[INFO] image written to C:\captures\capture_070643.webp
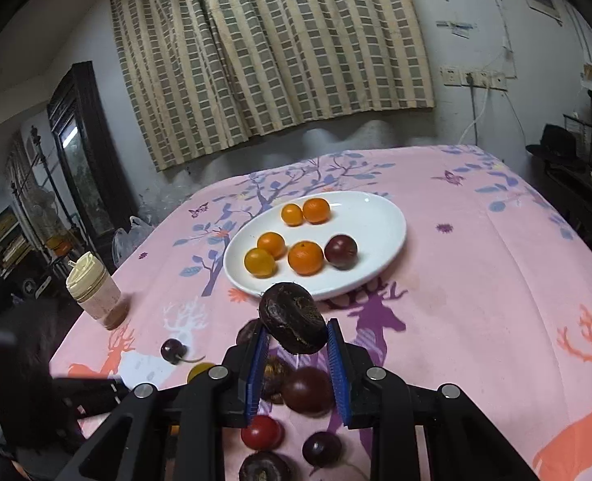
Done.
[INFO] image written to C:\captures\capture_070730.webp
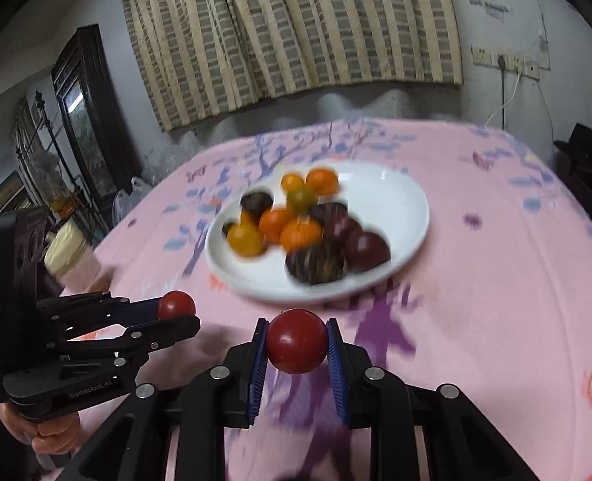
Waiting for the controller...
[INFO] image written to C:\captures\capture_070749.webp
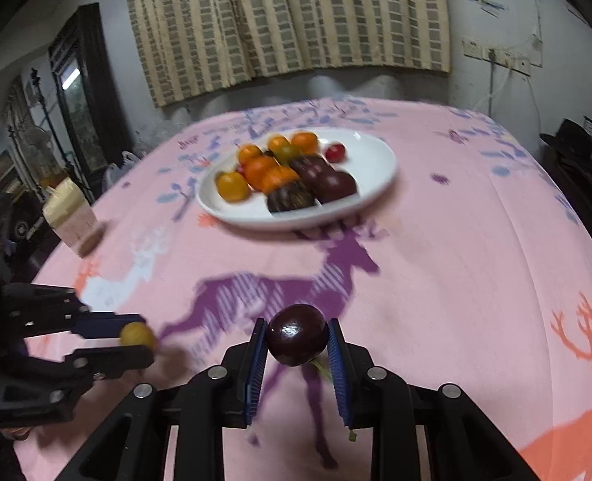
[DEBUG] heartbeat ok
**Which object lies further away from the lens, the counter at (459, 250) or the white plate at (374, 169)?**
The white plate

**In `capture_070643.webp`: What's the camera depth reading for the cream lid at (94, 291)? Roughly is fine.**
30 centimetres

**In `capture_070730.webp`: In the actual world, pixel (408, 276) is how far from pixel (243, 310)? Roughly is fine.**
16 centimetres

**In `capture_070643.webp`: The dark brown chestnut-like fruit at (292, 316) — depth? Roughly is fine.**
10 centimetres

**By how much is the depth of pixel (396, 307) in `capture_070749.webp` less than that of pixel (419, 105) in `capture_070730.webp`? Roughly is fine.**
65 centimetres

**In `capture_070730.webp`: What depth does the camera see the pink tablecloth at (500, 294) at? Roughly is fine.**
16 centimetres

